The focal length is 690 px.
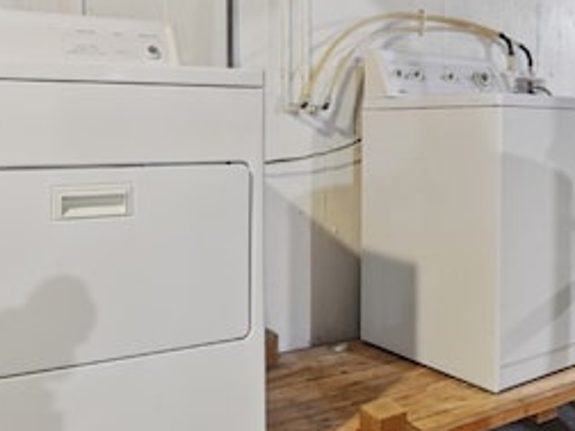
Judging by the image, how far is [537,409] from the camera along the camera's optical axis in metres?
2.16

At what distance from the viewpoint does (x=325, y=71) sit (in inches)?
106

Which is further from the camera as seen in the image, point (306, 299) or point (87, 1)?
point (306, 299)

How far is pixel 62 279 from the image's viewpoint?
57.0 inches

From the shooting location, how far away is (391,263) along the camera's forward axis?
2531 millimetres

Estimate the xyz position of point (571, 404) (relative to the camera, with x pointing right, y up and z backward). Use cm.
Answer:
(108, -70, -266)

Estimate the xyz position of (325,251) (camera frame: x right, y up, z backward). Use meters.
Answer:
(0.15, -0.13, -2.75)

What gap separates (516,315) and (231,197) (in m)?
1.10

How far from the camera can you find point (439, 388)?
7.40 ft

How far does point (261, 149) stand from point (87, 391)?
2.10 ft

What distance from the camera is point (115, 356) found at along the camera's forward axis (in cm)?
151

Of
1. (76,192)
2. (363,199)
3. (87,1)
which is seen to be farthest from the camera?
(363,199)

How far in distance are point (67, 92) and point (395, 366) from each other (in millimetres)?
1568

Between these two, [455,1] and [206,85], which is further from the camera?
[455,1]

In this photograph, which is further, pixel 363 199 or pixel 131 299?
pixel 363 199

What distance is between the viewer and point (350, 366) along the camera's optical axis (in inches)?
98.7

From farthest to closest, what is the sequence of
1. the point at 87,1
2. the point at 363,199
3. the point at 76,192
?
the point at 363,199 > the point at 87,1 > the point at 76,192

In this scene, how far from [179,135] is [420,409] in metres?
1.14

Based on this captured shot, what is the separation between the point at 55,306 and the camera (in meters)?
1.45

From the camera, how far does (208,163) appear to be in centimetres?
157

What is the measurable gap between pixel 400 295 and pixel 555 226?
23.6 inches

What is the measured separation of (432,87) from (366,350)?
1.05 metres

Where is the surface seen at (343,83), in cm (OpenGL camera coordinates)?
(23, 54, -273)
